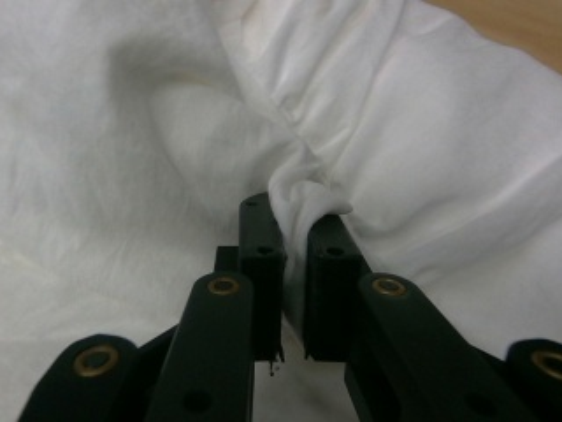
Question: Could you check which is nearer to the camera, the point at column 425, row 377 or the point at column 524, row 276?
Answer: the point at column 425, row 377

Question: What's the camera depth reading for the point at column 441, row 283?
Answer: 0.112 m

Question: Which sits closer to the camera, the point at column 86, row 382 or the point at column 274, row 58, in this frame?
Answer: the point at column 86, row 382

